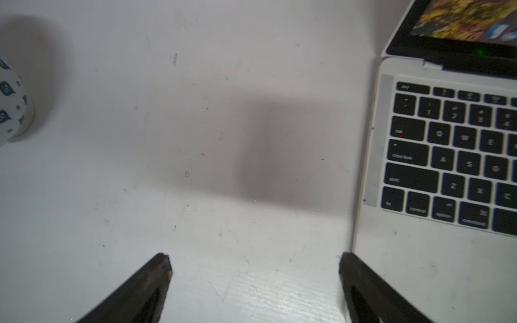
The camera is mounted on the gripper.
Along the direction of approach, how far does the laptop lie ahead of the tips?
a: 1.1 inches
b: 2.4 inches
c: 1.6 inches
d: 3.5 inches
c: 1.6 inches
To get my fingers lined up with the laptop, which way and how far do I move sideways?
a: right 5.7 inches
b: left 5.7 inches
a: right 5.7 inches
